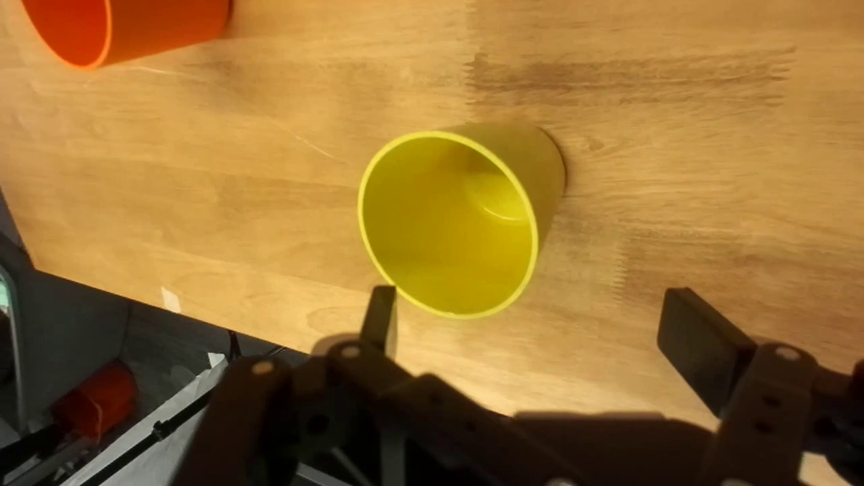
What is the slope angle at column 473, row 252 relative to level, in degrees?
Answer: 84
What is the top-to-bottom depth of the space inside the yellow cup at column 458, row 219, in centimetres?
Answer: 8
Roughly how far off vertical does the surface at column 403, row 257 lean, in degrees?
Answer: 4
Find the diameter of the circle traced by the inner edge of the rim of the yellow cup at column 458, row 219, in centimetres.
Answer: 7
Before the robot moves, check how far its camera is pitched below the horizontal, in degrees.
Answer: 53
